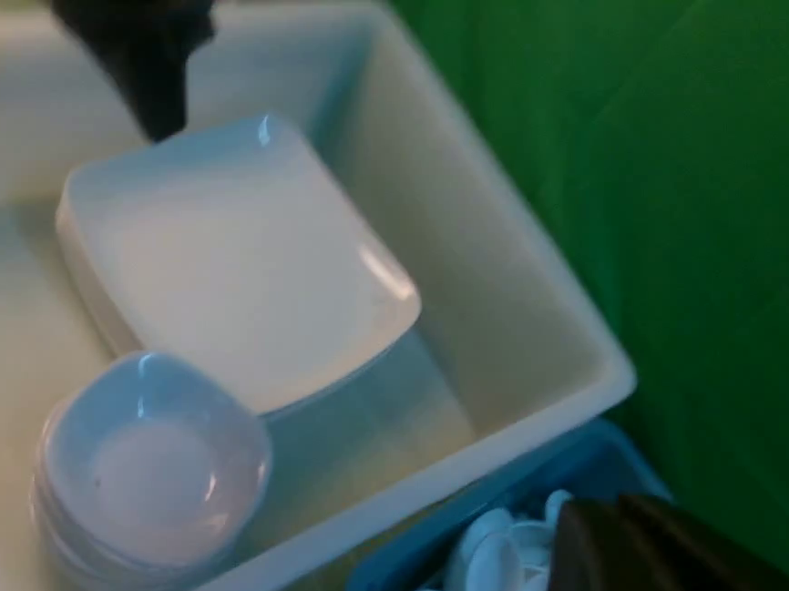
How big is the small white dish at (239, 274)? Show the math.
Real size ≈ 24.8 cm
Edges: (139, 151), (320, 391)
Size in pixels = √((320 − 139)² + (391 − 151)²) = 301 px
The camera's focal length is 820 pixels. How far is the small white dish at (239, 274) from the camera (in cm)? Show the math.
Depth = focal length × real size ÷ size in pixels = 820 × 24.8 ÷ 301 = 67.6 cm
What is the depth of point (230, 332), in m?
0.652
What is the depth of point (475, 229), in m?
0.685
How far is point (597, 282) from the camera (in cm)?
66.3
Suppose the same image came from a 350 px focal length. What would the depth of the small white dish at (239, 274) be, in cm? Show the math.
Depth = focal length × real size ÷ size in pixels = 350 × 24.8 ÷ 301 = 28.8 cm
